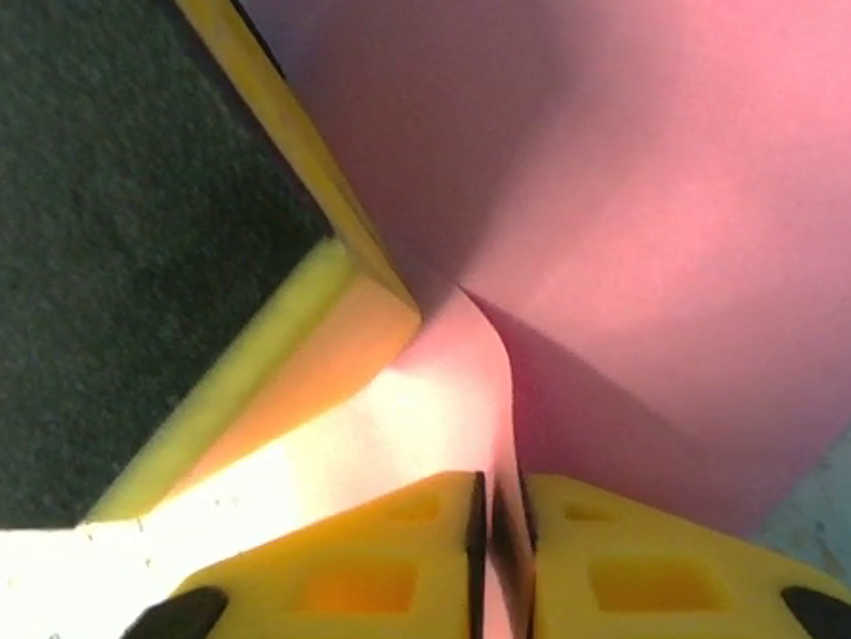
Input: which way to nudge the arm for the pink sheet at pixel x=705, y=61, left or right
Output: Right, judging by the image.
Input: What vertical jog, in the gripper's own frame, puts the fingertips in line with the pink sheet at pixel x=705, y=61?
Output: It's 5.2cm up in the gripper's frame.
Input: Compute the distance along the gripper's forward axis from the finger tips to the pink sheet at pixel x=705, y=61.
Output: 1.7cm ahead.
